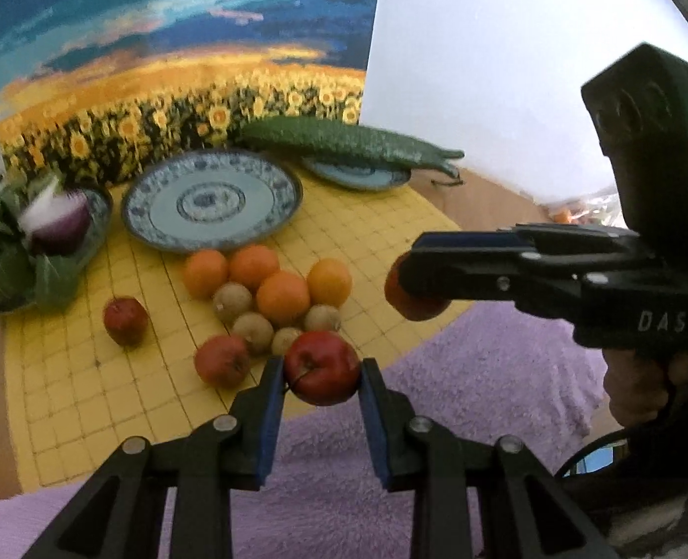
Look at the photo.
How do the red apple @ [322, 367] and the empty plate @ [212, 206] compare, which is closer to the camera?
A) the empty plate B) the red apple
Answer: B
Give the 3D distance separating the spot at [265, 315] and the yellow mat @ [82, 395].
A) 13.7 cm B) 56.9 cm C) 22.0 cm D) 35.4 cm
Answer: A
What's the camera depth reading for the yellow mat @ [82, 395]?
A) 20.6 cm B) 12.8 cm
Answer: B
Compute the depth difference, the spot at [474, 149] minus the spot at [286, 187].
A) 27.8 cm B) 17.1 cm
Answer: B
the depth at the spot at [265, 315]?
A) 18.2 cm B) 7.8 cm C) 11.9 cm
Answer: A
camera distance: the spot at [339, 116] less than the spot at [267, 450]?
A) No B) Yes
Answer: A
